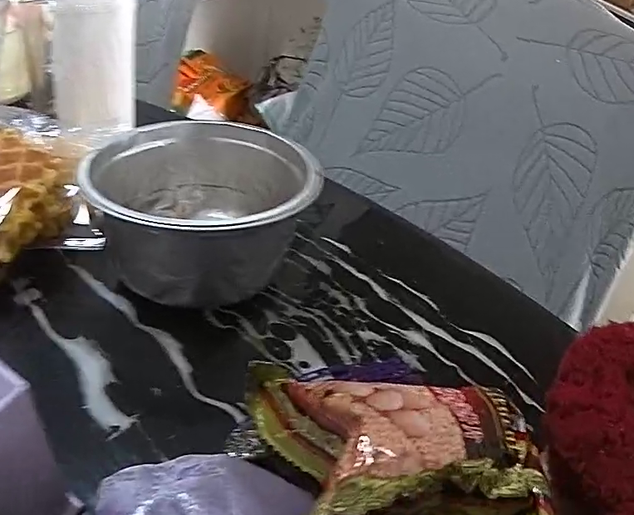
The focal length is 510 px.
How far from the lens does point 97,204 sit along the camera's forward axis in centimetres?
16.8

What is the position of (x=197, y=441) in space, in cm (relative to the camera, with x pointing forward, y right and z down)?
(15.6, -3.9, 6.0)

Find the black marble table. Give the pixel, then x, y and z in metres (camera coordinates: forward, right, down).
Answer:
(155, 346), at (0.188, -0.062, 0.034)

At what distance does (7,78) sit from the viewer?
375 mm

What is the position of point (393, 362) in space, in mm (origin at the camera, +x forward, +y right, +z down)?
(205, 32, 42)

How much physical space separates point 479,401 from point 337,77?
50.9 centimetres

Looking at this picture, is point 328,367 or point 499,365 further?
point 499,365

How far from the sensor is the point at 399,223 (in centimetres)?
30.7

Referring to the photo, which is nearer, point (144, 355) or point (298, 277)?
point (144, 355)

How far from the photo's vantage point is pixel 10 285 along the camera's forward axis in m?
0.20

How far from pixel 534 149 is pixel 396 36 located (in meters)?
0.19

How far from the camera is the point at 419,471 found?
0.10 meters

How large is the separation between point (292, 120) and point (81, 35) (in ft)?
1.15

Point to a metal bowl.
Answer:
[197, 213]

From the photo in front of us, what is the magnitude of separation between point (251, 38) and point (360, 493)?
231.3 centimetres

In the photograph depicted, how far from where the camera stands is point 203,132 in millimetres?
237

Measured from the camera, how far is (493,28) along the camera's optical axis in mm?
488

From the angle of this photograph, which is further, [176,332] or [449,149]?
[449,149]

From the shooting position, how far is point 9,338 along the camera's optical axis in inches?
6.96
